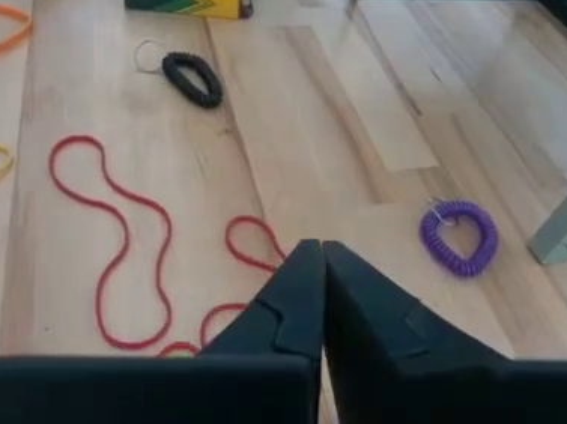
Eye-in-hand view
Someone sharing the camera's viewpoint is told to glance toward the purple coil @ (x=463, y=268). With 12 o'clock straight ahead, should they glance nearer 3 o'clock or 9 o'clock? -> 3 o'clock
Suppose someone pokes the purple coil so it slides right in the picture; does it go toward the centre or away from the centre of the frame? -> away from the centre
